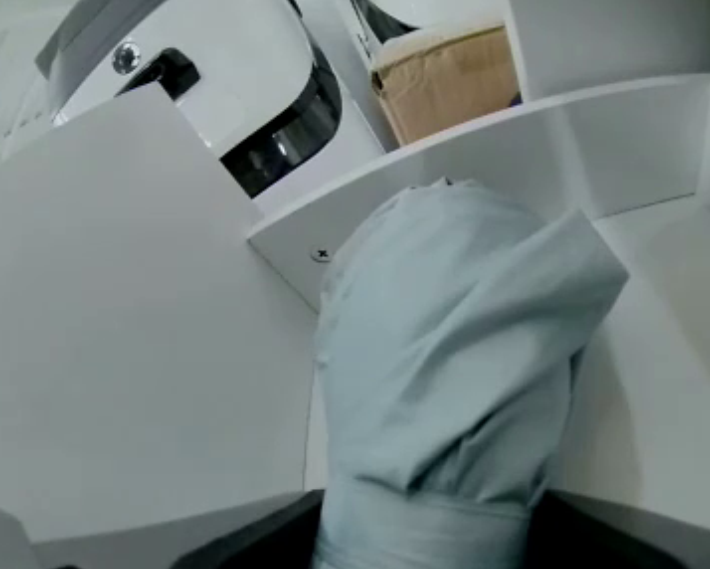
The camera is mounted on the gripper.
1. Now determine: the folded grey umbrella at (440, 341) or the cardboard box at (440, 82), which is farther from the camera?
the cardboard box
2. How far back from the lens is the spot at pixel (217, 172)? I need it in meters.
about 0.189 m
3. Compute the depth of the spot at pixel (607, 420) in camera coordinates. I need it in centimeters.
about 8.6 cm
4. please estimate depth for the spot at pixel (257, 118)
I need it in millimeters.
about 522 mm
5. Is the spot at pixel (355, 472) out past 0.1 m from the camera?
no
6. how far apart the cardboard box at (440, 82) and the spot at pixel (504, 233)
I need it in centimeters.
about 21.9 cm
